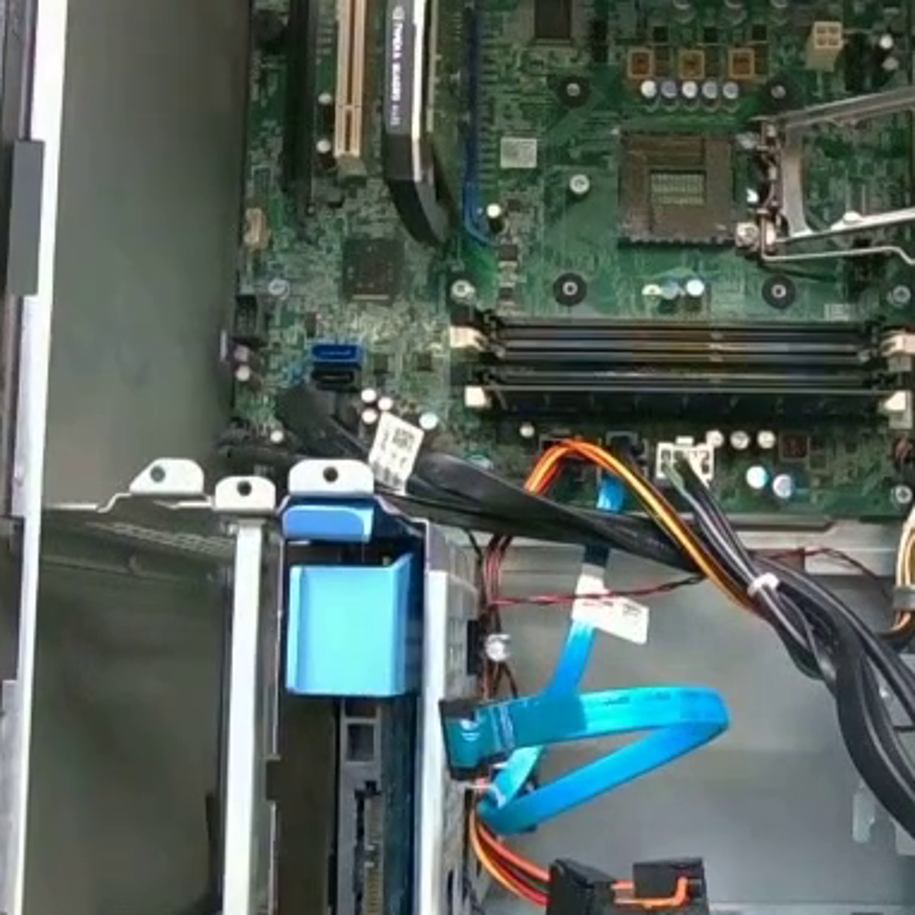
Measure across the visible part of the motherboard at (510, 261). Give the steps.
Physical size ≈ 24.0 cm
Endpoints: (243, 261), (911, 261)
Size in pixels = 911 − 243 = 668 px
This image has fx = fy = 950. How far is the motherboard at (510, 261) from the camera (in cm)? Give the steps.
Depth = focal length × physical size ÷ size in pixels = 950 × 24.0 ÷ 668 = 34.1 cm
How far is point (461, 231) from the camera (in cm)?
34.0
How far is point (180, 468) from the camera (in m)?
0.196
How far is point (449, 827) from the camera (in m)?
0.215
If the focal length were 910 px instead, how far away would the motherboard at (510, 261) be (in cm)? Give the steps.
Depth = focal length × physical size ÷ size in pixels = 910 × 24.0 ÷ 668 = 32.7 cm
